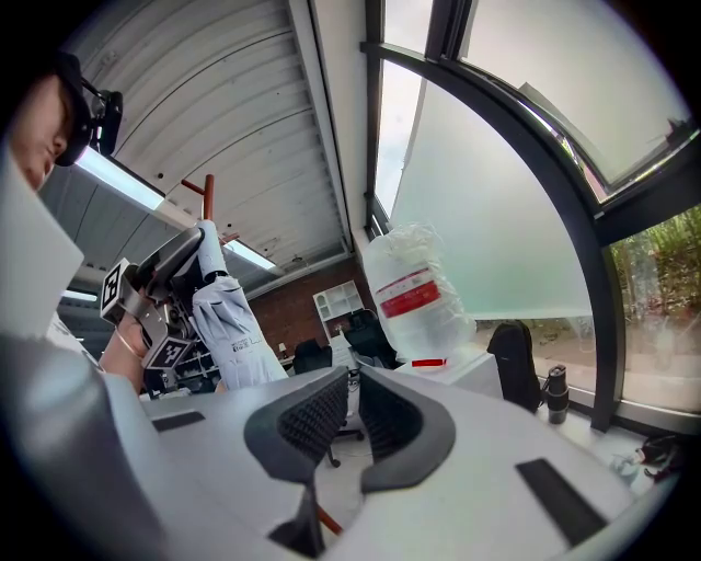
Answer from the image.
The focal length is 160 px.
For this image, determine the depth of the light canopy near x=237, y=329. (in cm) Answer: About 14.9 cm from the camera.
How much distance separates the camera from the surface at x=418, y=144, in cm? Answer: 83.9 cm or so.
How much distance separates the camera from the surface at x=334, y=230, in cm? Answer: Roughly 337.0 cm from the viewpoint.
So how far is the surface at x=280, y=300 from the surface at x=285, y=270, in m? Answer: ~0.769 m
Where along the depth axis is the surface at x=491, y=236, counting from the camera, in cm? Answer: It's 67.2 cm away.
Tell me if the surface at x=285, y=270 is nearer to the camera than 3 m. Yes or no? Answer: No.
